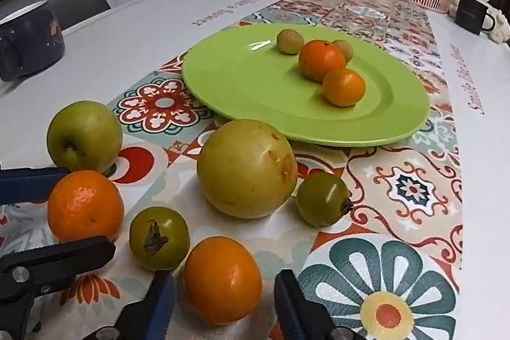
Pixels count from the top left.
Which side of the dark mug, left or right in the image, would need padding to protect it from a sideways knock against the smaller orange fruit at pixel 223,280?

right

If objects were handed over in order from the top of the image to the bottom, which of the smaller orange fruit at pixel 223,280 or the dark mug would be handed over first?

the dark mug

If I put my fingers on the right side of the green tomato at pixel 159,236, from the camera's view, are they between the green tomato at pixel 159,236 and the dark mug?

no

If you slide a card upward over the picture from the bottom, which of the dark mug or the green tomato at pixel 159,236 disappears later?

the dark mug

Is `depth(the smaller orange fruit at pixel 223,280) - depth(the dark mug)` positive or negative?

negative

